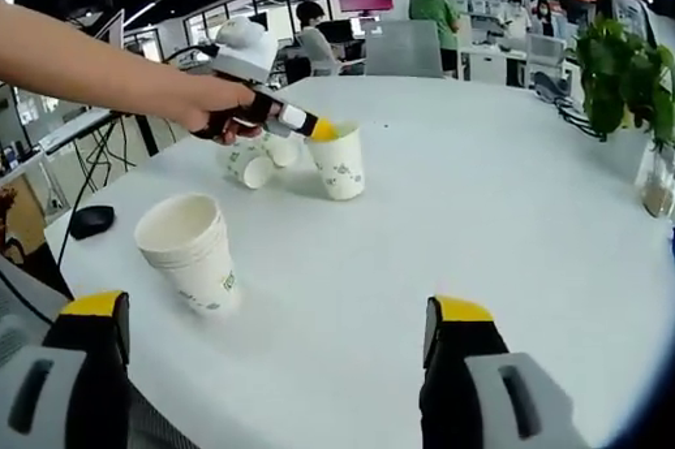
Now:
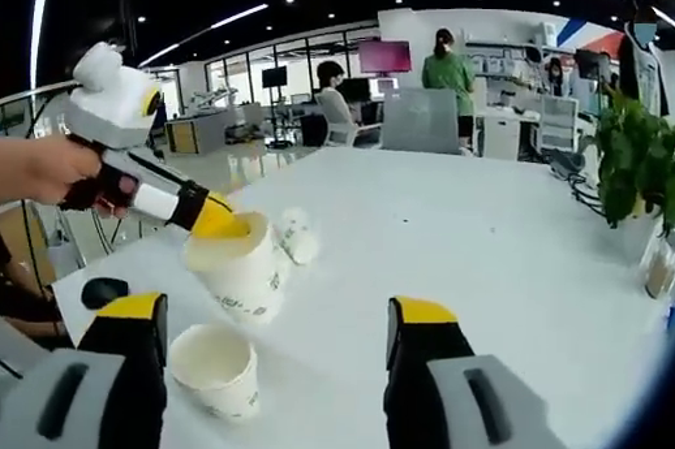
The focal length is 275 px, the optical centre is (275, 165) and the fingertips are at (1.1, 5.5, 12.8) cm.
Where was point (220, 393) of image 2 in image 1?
[192, 270]
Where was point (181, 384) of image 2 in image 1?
[151, 255]
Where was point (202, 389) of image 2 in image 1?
[172, 258]
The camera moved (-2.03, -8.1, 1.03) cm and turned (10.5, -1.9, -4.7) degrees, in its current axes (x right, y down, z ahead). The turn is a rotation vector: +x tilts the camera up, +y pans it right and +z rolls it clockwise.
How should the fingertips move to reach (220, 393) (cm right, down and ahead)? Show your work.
Same point in image 1: (192, 270)
Lens distortion: too large to triangulate
Depth ≈ 15.3 cm
Right of the camera ≈ -4.2 cm
Down from the camera ≈ 17.5 cm
Offset = (right, down, depth) - fingertips = (-4.2, 17.5, 15.3) - (1.1, 5.5, 12.8) = (-5.3, 12.0, 2.5) cm
If I closed now, would that point be between the fingertips? no
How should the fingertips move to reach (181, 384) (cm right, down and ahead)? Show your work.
Same point in image 1: (151, 255)
Lens distortion: too large to triangulate
Depth ≈ 15.4 cm
Right of the camera ≈ -7.3 cm
Down from the camera ≈ 17.1 cm
Offset = (right, down, depth) - fingertips = (-7.3, 17.1, 15.4) - (1.1, 5.5, 12.8) = (-8.4, 11.6, 2.6) cm
If I closed now, would that point be between the fingertips? no
